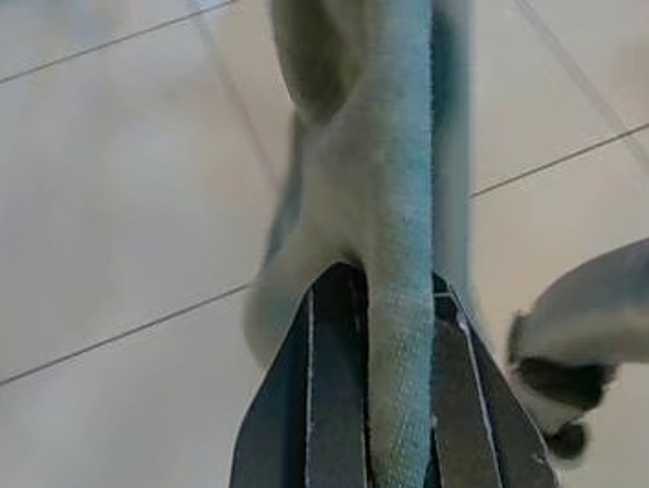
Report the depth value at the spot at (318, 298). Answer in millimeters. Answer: about 86 millimeters
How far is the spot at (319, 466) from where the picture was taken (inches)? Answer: about 2.7 inches
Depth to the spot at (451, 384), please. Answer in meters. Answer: about 0.076 meters
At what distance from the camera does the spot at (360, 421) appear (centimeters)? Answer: about 7.3 centimeters
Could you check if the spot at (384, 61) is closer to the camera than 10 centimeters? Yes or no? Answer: yes
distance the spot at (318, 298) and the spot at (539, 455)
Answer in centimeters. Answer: about 2.9 centimeters
